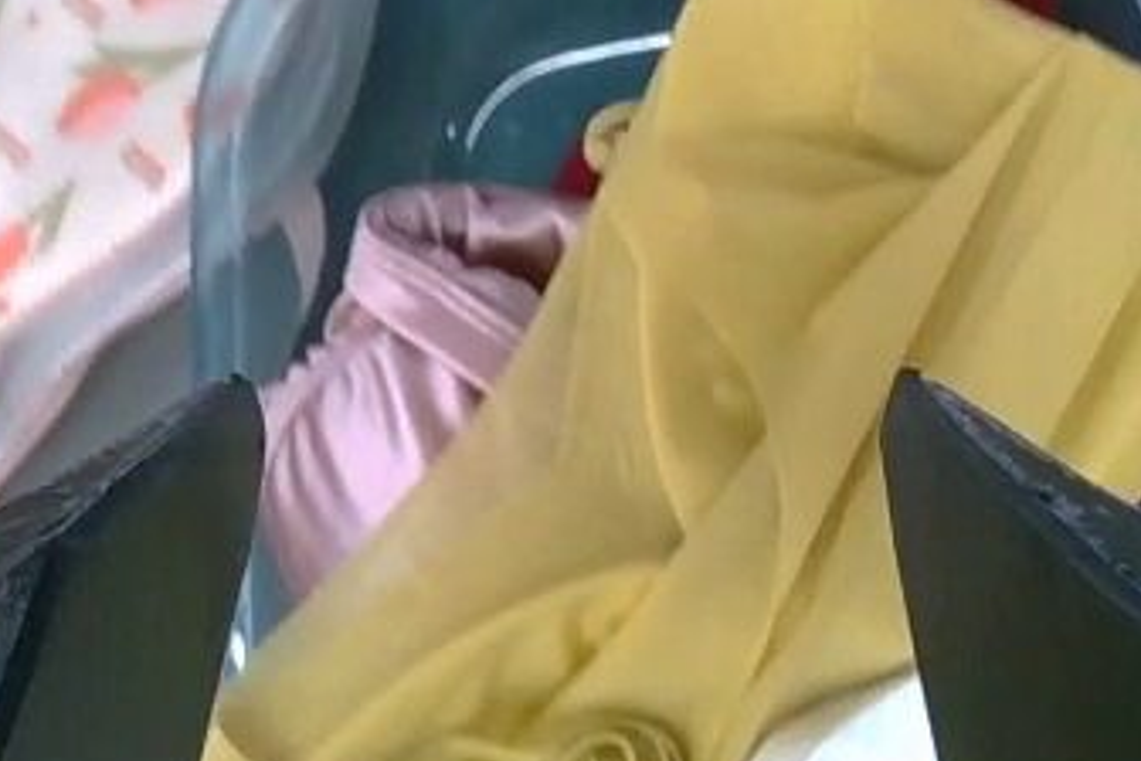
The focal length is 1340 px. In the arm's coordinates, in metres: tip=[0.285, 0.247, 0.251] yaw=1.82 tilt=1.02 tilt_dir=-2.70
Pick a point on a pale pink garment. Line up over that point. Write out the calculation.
Pale pink garment: at (449, 263)
Going straight down, the gripper lands at: (763, 394)
Error right in the image ≈ -0.074 m
Error up in the image ≈ 0.029 m
Image right, in the arm's axes = (cos(yaw), sin(yaw)) = (cos(1.82), sin(1.82)) = (-0.247, 0.969)
Image up, in the arm's axes = (-sin(yaw), cos(yaw)) = (-0.969, -0.247)
Move = error right · image right + error up · image up = -0.074 · (-0.247, 0.969) + 0.029 · (-0.969, -0.247) = (-0.010, -0.079) m
Goal = tip + move = (0.285, 0.247) + (-0.010, -0.079) = (0.275, 0.168) m
Distance to move = √((-0.010)² + (-0.079)²) = 0.080 m
Lined up before the move (within 0.02 m)? 0.080 ≥ 0.02, so no
